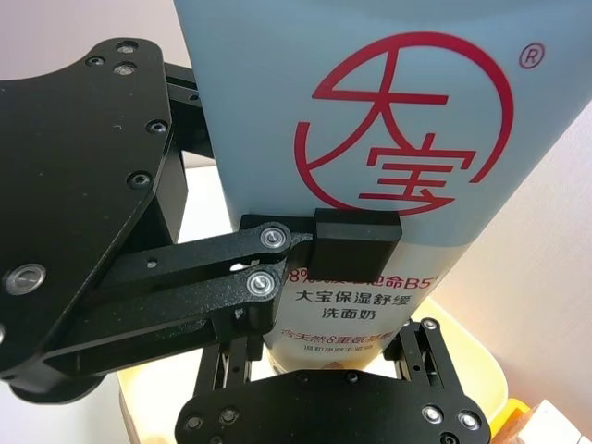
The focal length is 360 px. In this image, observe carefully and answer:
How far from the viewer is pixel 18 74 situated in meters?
0.559

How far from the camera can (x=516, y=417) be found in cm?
35.1

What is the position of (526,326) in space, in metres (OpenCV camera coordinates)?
(0.234, 0.107, 0.368)

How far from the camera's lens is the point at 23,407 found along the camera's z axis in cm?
33.3

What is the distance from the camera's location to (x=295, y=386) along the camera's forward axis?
11.6cm

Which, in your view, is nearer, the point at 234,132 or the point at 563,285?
the point at 234,132

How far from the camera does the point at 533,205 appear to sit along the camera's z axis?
0.341 metres

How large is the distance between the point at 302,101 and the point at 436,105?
23 mm

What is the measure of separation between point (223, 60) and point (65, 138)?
46 mm

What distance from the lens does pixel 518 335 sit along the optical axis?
1.235ft

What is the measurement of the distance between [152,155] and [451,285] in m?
0.418

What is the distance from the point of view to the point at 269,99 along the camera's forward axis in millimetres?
64

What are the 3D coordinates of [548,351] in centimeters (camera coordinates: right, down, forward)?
(24.8, 12.9, 35.6)

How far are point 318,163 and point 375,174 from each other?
0.012m

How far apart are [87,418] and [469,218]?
0.390m

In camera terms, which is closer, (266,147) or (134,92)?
(266,147)

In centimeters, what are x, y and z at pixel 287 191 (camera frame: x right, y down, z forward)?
(-0.2, -0.7, 7.8)

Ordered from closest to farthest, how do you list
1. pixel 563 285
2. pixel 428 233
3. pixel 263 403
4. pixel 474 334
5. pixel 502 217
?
pixel 428 233 → pixel 263 403 → pixel 563 285 → pixel 502 217 → pixel 474 334

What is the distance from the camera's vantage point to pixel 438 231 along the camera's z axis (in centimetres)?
8.4

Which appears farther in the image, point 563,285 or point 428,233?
point 563,285

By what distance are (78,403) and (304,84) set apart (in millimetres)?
402

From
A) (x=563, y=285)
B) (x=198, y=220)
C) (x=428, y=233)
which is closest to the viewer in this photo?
(x=428, y=233)

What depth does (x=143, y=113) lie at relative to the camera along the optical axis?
89 mm
